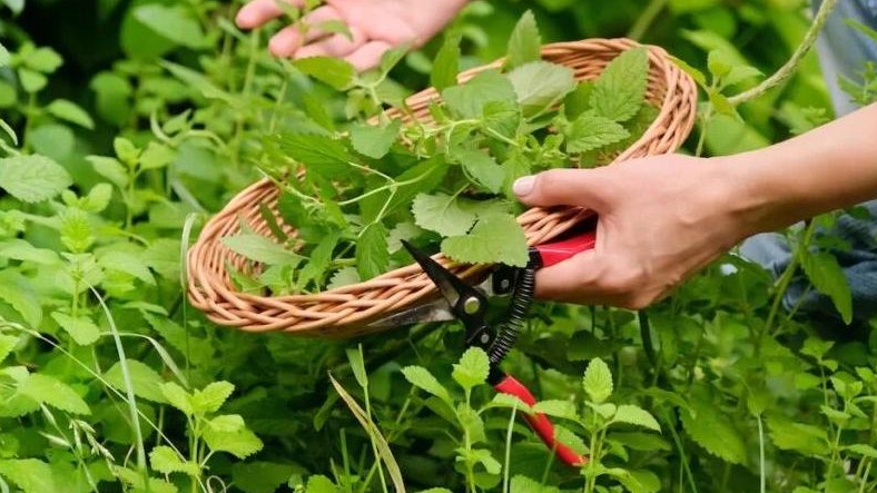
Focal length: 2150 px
Can you estimate how long the wicker basket @ <412, 280> is in feet?
1.2
From where this photo was taken, how far away is the pruning shears @ <501, 328> in feet?
4.7
